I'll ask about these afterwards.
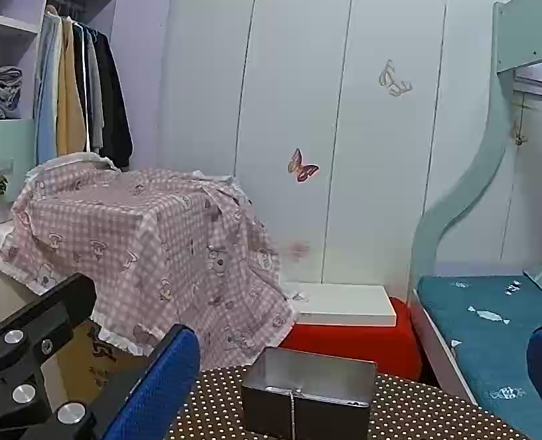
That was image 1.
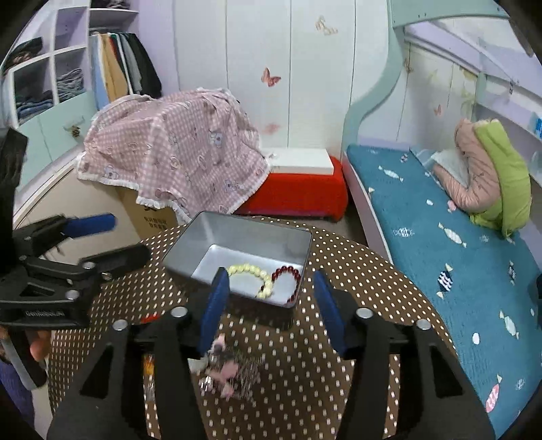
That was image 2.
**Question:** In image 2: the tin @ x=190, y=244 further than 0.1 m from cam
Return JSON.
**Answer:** {"result": true}

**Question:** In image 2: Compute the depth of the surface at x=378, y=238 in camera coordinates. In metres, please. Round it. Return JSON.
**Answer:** {"result_m": 0.8}

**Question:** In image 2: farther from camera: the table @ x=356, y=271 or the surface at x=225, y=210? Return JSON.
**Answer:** {"result": "surface at x=225, y=210"}

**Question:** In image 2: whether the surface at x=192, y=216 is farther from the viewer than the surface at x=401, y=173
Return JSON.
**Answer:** {"result": false}

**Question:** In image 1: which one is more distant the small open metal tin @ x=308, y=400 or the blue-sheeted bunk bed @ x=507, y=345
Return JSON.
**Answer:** {"result": "blue-sheeted bunk bed"}

